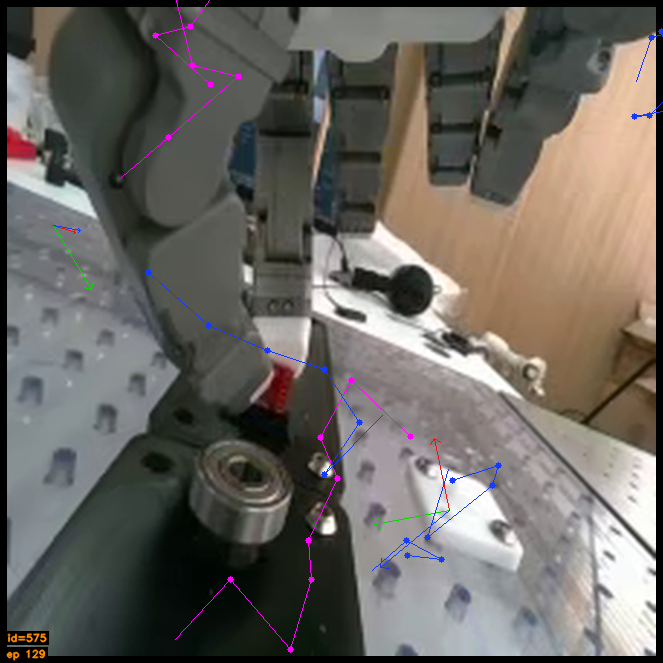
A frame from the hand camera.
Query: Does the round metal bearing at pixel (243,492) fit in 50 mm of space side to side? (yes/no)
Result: Yes
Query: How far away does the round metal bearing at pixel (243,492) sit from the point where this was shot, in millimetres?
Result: About 90 mm
